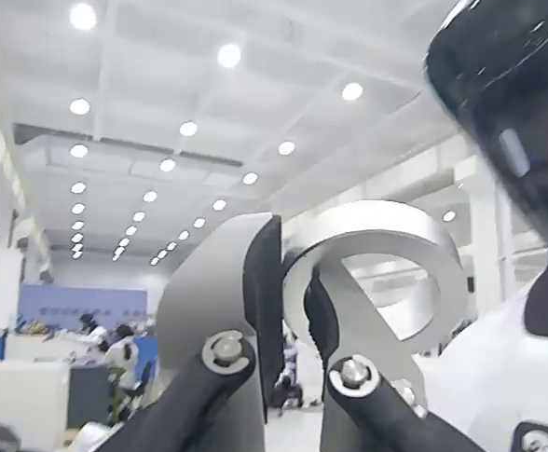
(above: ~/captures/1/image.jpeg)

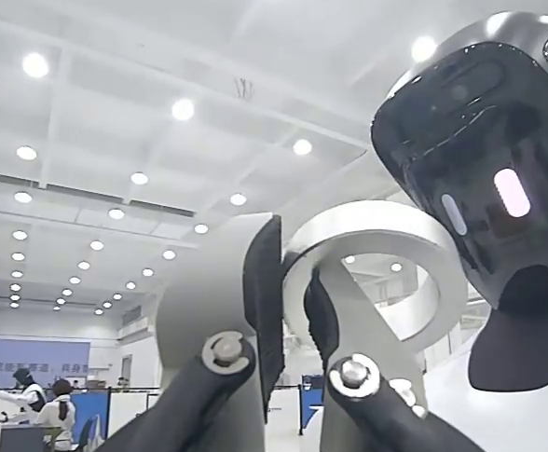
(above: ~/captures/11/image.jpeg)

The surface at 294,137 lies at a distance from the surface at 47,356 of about five hundred twenty-one centimetres.
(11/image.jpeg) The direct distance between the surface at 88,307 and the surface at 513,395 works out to eight hundred sixty-one centimetres.
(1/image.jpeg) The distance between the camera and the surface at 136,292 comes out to seven hundred eighty-nine centimetres.
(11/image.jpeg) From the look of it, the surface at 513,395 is twenty-nine centimetres from the camera.
